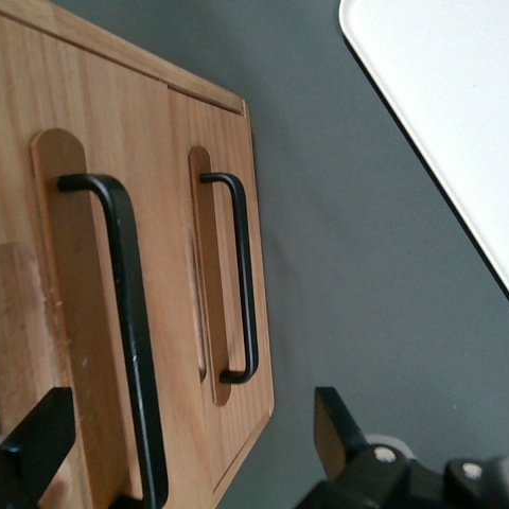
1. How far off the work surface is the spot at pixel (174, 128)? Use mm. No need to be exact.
158 millimetres
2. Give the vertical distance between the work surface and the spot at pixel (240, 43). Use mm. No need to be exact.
0 millimetres
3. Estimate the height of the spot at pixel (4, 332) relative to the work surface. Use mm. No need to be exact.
312 millimetres
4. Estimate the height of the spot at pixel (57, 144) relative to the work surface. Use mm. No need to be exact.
270 millimetres
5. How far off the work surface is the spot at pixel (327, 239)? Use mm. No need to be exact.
0 millimetres
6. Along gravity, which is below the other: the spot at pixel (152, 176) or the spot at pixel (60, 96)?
the spot at pixel (152, 176)
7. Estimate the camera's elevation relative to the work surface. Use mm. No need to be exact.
412 millimetres
